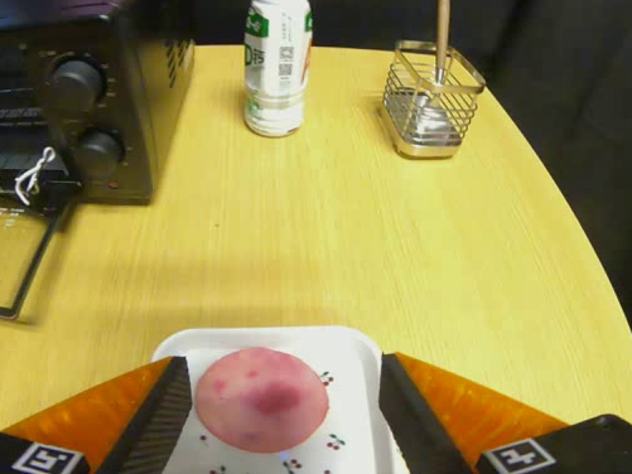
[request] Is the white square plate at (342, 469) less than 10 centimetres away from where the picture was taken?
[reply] No
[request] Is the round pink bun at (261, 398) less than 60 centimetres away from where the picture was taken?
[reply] Yes
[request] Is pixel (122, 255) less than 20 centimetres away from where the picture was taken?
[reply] No
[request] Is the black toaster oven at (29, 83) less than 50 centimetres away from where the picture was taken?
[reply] Yes
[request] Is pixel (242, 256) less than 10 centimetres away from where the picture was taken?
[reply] No
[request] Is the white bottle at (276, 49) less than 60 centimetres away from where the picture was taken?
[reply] Yes
